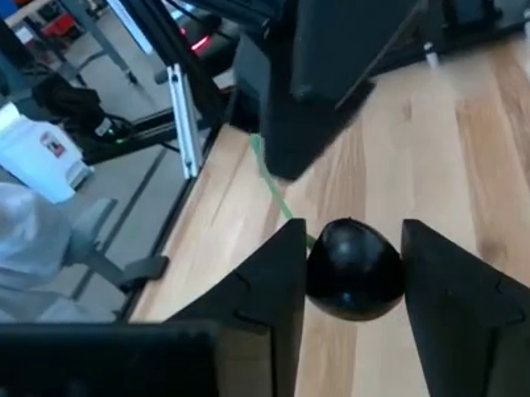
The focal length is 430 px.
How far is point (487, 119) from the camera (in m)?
0.390
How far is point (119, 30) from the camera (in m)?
4.124
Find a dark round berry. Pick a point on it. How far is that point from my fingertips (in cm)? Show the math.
Where the fingertips would meet: pixel (357, 235), depth: about 10.9 cm
Dark round berry: pixel (353, 271), depth: about 9.7 cm
Forward = object depth - fingertip depth = 9.7 - 10.9 = -1.2 cm
Right of the fingertips: about -0.2 cm
Down from the fingertips: about 0.6 cm
Distance = sqrt(forward^2 + right^2 + down^2) = sqrt((-1.2)^2 + (-0.2)^2 + 0.6^2) = 1.4 cm
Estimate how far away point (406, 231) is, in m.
0.099
